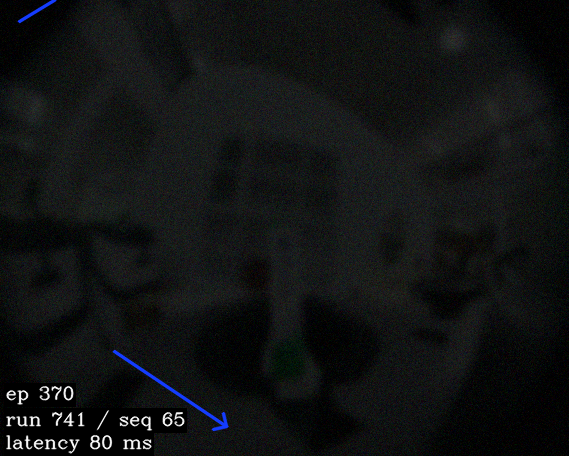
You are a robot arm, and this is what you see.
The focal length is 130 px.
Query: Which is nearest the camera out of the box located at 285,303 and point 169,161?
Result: The box located at 285,303
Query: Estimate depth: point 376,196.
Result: Approximately 1.288 m
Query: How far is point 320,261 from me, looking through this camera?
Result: Approximately 1.186 m
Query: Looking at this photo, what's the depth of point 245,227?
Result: Approximately 1.131 m
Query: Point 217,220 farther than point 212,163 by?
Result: Approximately 0.221 m
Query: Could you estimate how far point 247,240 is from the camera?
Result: Approximately 1.136 m
